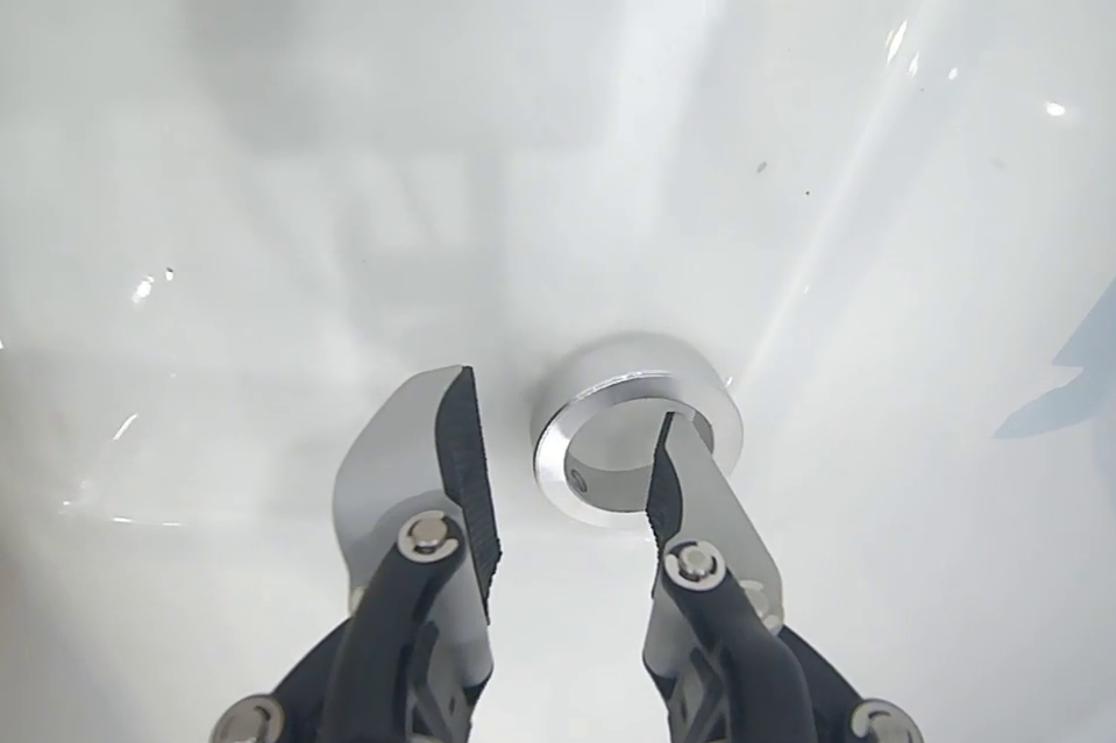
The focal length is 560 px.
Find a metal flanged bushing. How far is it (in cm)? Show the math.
Position in the image: (601, 409)
Endpoints: (537, 483), (716, 374)
Span in the image = sqrt((716 - 537)^2 + (483 - 374)^2) = 210 px
Physical span ≈ 4.8 cm
Distance = focal length * physical span / span in the image = 560 * 4.8 / 210 = 12.8 cm
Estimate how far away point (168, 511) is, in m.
0.145
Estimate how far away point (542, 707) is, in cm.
24.3
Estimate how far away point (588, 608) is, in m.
0.197
